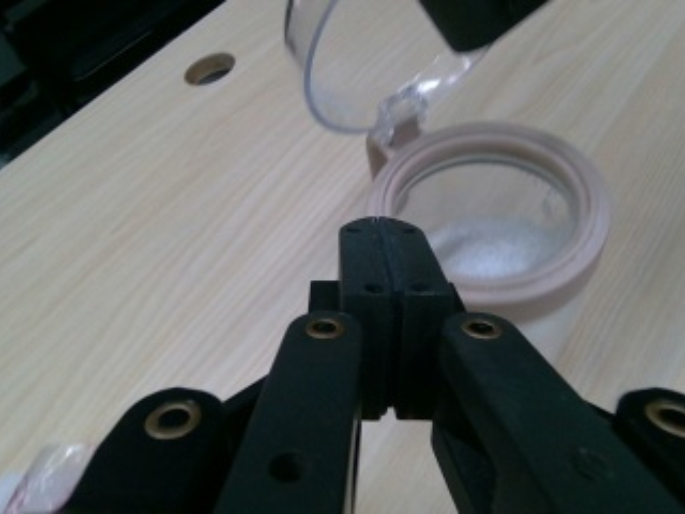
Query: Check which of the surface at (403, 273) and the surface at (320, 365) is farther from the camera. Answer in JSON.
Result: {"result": "surface at (403, 273)"}
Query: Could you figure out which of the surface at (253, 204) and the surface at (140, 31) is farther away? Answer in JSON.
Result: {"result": "surface at (140, 31)"}
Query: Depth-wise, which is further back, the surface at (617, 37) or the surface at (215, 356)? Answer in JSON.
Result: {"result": "surface at (617, 37)"}
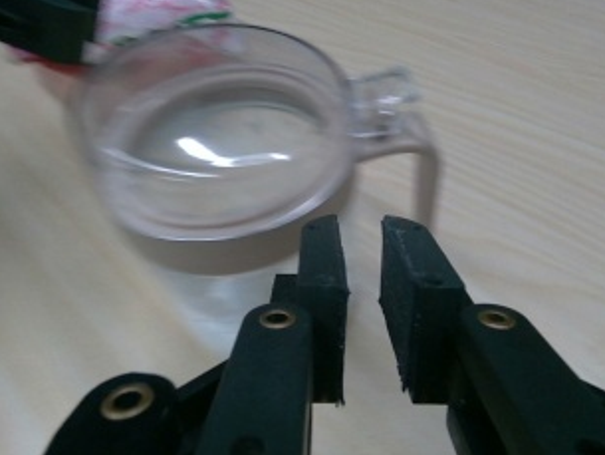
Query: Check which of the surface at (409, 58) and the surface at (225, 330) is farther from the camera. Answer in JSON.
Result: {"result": "surface at (409, 58)"}
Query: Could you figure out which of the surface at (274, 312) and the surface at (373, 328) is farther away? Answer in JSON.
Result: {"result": "surface at (373, 328)"}
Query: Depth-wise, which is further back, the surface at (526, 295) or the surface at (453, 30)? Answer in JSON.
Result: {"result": "surface at (453, 30)"}
